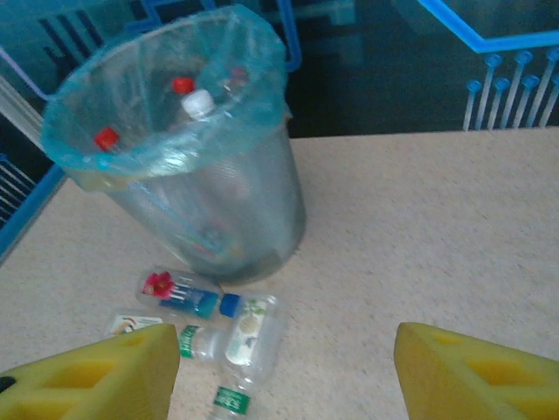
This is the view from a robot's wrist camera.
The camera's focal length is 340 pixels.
Pick the green-and-white label @ column 248, row 323 as your reference: is the pink flower label @ column 162, row 284 to the left or to the right in the frame? Answer: Left
is the robot's hand on the left or right of the crinkly light-blue bag @ column 236, row 60 in this shot? Answer: Right
moving the gripper 47 centimetres forward: do the fingertips end up short of the white cap @ column 198, row 103? Answer: No
Would you say the white cap @ column 198, row 103 sits to the left of the gripper? Answer: Yes
Toward the green-and-white label @ column 248, row 323 in the image: is the white cap @ column 198, row 103 moved up or down? Answer: Down
The green-and-white label @ column 248, row 323 won't move. To reach it, does the crinkly light-blue bag @ column 236, row 60 go up or down in the image? Answer: Down
With respect to the picture, does the pink flower label @ column 162, row 284 head down or up to reach the white cap @ column 198, row 103? Answer: Up
